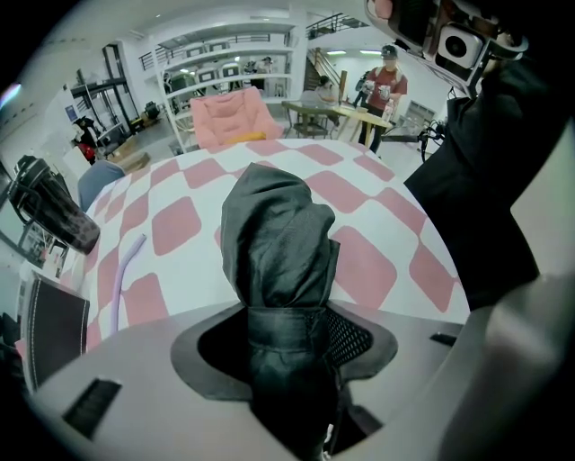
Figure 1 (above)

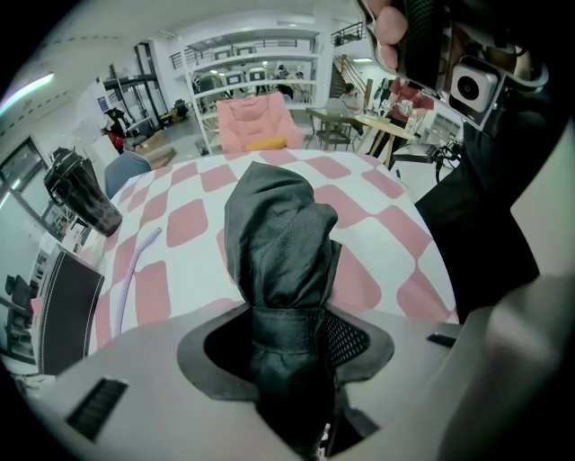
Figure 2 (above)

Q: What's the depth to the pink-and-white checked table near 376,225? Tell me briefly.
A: Somewhere near 170 mm.
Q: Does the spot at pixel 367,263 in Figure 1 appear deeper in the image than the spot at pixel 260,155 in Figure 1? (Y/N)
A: N.
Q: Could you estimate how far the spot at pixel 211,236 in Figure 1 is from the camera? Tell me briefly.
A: Looks like 141 mm.
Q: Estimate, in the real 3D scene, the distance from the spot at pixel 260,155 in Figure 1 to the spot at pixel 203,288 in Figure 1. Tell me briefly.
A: ~230 mm
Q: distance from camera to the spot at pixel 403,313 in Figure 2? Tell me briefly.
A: I'd estimate 106 mm.
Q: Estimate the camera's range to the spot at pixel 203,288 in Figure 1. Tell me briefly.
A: Its depth is about 112 mm.
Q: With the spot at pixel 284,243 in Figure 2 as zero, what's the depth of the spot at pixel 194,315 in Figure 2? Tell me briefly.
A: Estimated 43 mm.
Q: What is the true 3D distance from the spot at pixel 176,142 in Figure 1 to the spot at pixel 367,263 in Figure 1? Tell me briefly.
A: My estimate is 3197 mm.
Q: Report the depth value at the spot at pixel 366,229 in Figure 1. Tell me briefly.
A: It's about 151 mm away.
